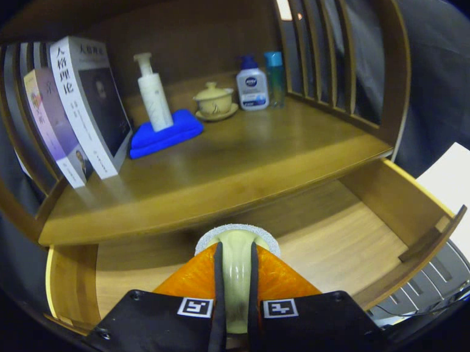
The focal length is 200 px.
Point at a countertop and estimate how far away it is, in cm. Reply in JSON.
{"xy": [225, 169], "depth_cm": 24.1}
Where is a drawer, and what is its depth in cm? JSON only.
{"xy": [396, 197], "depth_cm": 21.9}
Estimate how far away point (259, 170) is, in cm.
22.9
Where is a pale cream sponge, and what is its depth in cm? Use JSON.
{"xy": [237, 245], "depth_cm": 13.7}
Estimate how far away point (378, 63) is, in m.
0.639
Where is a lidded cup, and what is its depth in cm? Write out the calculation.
Location: (214, 100)
Opposite edges: (193, 97), (232, 101)
Span in pixels = sqrt((232 - 193)^2 + (101 - 97)^2) = 39 px
Actual span ≈ 7.1 cm
Distance = focal length * actual span / span in pixels = 200 * 7.1 / 39 = 36.4 cm
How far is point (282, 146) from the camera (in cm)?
26.9
